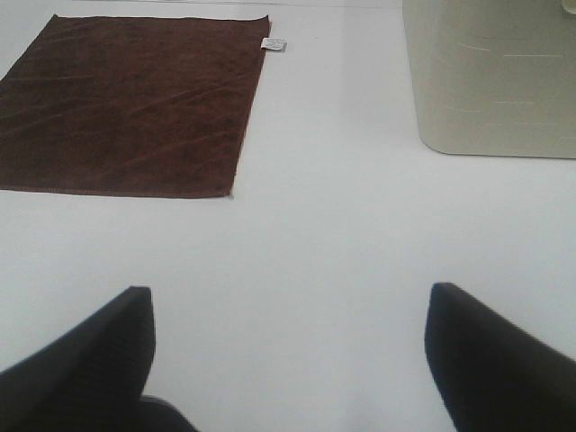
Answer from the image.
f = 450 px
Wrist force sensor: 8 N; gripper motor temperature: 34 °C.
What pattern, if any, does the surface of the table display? No pattern; it is plain
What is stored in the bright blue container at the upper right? The container at the upper right is beige rather than bright blue, and its contents are not visible.
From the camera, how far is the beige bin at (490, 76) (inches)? About 15.2 inches
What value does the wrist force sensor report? 8 N
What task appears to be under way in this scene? Apparently handling or folding a cloth
